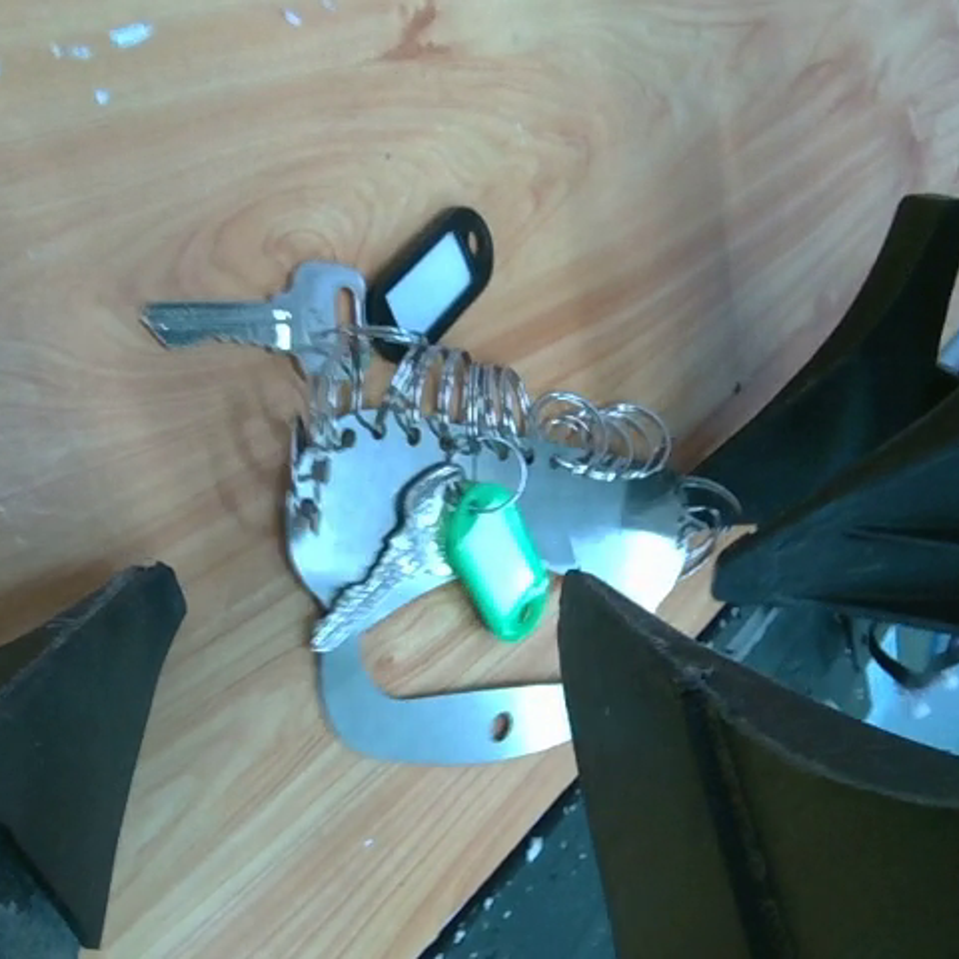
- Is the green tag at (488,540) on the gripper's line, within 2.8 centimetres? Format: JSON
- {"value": false}
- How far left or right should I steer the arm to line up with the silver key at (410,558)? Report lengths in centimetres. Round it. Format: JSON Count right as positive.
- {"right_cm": 1}
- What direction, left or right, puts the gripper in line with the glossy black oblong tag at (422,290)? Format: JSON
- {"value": "right"}
